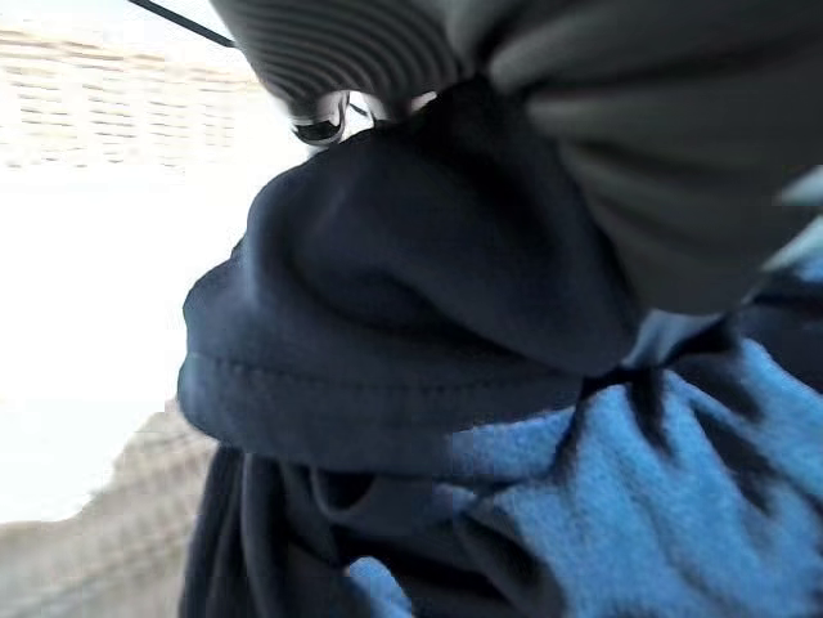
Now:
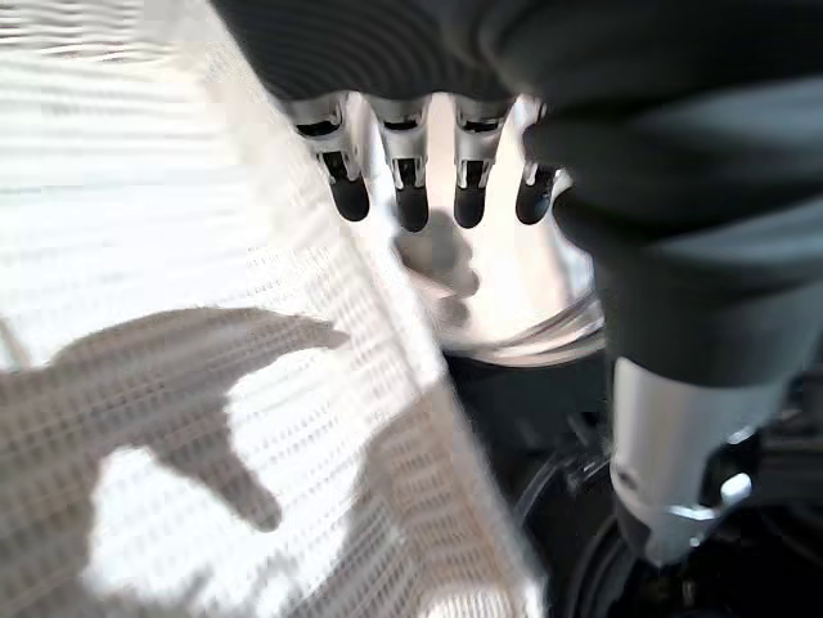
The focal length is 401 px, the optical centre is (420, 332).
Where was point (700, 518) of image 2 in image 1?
moved
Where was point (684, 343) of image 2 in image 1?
on the gripper
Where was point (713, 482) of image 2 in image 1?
on the gripper
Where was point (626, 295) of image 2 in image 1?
on the gripper
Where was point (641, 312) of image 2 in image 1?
on the gripper
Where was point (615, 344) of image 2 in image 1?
on the gripper
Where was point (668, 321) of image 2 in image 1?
on the gripper
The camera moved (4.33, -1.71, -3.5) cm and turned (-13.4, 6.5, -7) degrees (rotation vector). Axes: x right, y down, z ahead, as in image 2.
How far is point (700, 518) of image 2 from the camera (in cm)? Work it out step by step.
Match in image 1: it moved, so can't triangulate
Depth ≈ 8.3 cm
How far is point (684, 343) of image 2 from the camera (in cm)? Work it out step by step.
Match in image 1: it moves with the camera, so can't triangulate
Depth ≈ 6.2 cm
